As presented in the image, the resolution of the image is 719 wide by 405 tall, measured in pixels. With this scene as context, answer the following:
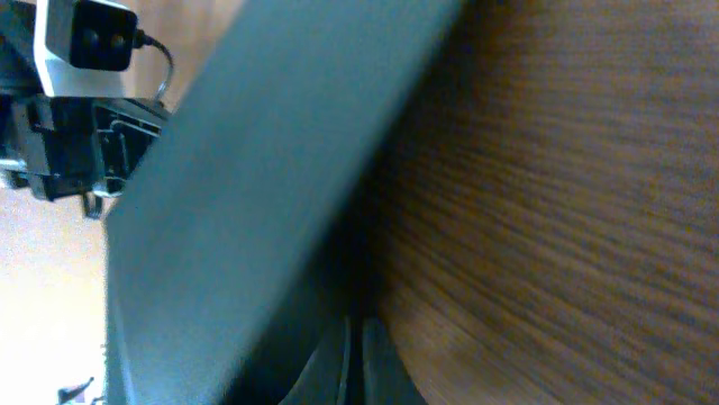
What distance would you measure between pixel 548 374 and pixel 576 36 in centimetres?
8.3

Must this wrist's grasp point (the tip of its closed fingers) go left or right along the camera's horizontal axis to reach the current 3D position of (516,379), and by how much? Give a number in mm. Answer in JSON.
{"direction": "right", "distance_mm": 44}

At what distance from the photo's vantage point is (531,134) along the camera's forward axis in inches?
3.73

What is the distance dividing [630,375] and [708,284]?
0.082 feet

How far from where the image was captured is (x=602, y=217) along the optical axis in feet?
0.269

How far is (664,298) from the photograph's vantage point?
2.89 inches

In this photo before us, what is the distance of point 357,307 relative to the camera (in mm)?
150

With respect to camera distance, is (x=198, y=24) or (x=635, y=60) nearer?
(x=635, y=60)

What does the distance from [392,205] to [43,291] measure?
98.5cm

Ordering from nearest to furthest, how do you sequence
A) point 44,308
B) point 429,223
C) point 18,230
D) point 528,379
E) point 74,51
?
point 528,379 → point 429,223 → point 74,51 → point 18,230 → point 44,308

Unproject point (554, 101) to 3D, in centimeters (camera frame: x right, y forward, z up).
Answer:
(4.9, 9.0, 2.5)

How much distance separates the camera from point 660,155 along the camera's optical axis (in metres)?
0.074

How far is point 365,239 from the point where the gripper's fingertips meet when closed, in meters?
0.057

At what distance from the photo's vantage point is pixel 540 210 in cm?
9.3

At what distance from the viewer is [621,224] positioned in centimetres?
7.9

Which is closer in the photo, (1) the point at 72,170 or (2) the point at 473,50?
(2) the point at 473,50

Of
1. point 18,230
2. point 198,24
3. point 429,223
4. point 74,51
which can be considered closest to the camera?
point 429,223

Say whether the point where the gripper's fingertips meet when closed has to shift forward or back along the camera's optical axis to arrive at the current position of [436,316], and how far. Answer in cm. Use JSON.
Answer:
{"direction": "forward", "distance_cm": 2.5}

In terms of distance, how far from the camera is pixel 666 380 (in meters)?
0.073

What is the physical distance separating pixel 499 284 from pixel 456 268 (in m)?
0.015

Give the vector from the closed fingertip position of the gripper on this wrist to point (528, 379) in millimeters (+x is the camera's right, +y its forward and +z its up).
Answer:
(46, 1, -12)

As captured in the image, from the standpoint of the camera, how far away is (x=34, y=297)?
0.794m

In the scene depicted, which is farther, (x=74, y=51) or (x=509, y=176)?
(x=74, y=51)

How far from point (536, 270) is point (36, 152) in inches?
11.12

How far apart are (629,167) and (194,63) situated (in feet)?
1.271

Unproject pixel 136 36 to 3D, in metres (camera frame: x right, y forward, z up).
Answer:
(-0.159, 0.261, 0.119)

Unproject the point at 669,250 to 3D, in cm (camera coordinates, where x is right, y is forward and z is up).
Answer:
(6.3, 7.3, -1.0)
